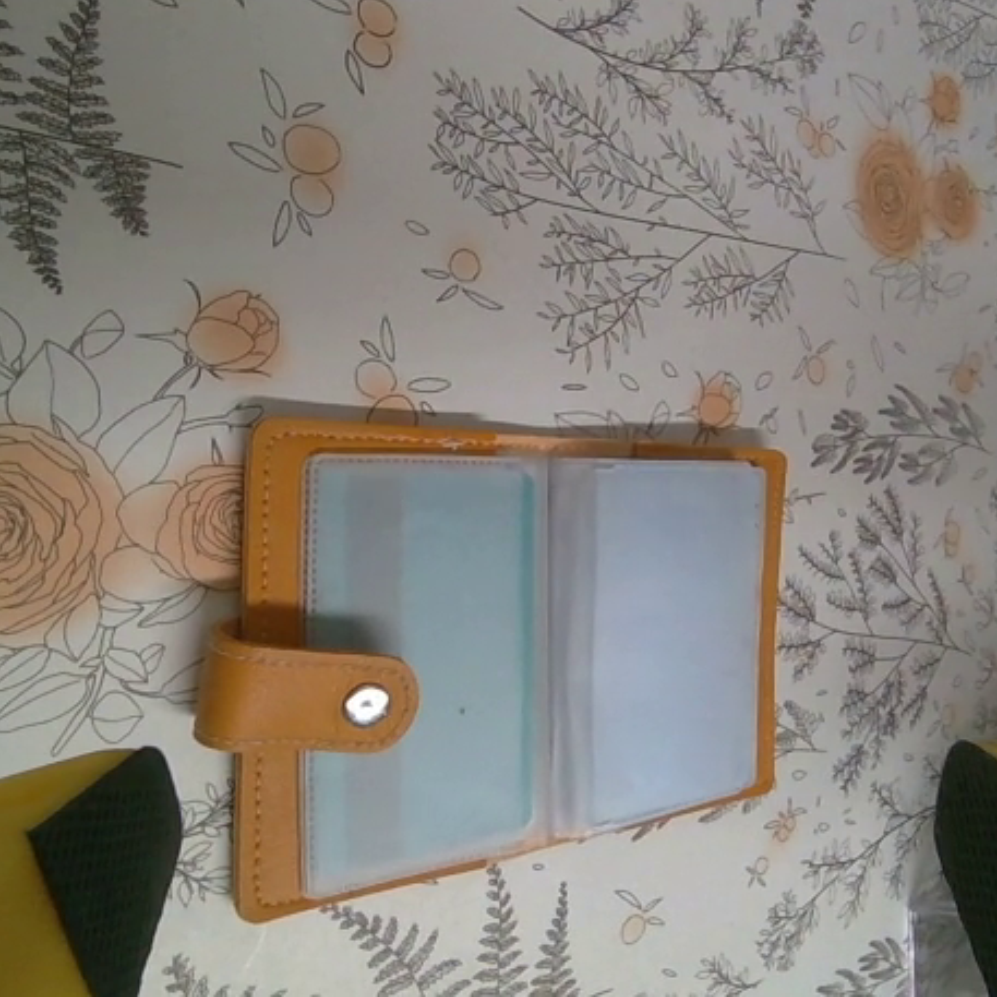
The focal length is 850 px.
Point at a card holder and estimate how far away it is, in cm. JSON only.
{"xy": [555, 603], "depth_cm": 20.8}
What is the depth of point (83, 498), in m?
0.16
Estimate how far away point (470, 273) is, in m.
0.21
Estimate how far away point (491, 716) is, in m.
0.20
